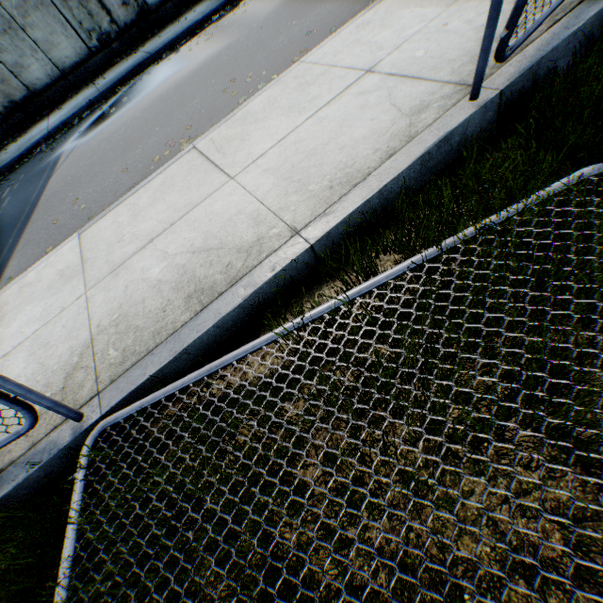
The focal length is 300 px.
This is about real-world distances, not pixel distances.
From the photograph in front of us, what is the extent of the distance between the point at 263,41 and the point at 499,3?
19.0 feet

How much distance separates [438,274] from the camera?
1666 millimetres

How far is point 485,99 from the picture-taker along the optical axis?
2.29 meters

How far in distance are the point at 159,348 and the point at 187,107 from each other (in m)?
5.35

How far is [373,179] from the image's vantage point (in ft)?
7.54

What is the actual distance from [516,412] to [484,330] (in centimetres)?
37

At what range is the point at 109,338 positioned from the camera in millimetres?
2502

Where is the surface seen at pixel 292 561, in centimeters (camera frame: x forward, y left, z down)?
(131, 4, 112)

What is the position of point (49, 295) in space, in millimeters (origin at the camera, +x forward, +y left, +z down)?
(3320, 2776, -67)

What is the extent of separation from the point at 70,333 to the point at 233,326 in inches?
67.2

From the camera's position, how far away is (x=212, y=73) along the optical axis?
6219 mm

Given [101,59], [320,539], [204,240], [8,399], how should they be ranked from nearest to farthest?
[320,539] < [8,399] < [204,240] < [101,59]

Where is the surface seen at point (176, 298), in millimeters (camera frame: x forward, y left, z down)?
(2447, 1013, -27)

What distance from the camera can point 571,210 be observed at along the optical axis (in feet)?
5.38

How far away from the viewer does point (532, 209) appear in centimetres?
161

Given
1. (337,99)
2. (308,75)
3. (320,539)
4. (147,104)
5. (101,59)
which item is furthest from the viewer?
(101,59)

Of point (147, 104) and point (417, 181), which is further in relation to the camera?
point (147, 104)

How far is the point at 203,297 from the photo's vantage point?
233cm

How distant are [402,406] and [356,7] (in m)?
6.52

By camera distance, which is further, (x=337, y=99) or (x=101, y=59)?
(x=101, y=59)

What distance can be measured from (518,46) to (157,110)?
21.3 feet

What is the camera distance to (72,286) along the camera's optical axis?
3.23m
